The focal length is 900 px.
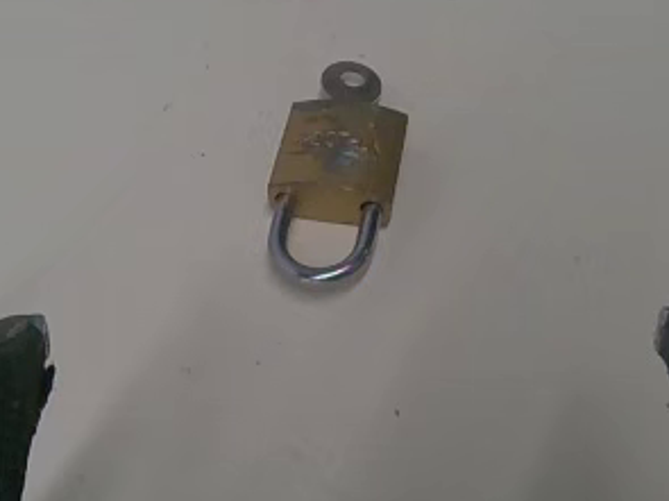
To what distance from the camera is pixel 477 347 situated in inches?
5.93

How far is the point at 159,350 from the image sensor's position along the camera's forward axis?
15.1 centimetres

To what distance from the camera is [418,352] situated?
150 millimetres

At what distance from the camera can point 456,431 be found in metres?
0.141

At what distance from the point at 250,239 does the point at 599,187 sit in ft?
0.217

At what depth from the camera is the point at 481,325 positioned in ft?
0.502

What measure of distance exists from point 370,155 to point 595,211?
0.140ft

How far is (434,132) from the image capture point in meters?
0.179

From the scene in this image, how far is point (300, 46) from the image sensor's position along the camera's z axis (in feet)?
0.632

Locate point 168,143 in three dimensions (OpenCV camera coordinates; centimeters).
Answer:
(-3.3, -2.1, 17.8)

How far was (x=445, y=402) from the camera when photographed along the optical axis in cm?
14.4

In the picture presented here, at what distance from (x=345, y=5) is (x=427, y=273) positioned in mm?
72

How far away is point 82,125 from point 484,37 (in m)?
0.087

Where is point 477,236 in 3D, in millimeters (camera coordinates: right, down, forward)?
(26, -2, 164)

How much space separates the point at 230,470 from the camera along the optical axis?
13.8 cm

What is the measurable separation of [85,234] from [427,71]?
78 mm

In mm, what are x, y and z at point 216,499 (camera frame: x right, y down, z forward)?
(-18, 38, 135)
